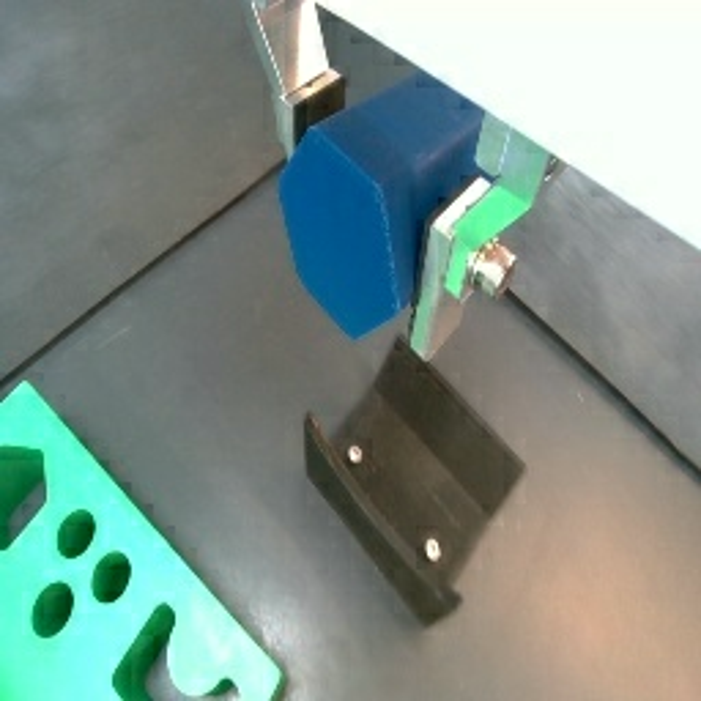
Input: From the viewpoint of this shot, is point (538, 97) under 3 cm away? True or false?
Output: false
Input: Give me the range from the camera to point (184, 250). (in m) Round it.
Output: 0.41 m
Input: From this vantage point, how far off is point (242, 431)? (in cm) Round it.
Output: 34 cm
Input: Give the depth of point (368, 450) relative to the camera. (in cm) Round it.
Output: 33 cm
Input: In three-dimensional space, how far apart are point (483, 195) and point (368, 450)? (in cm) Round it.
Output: 24 cm
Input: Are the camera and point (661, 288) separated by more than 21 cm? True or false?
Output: true
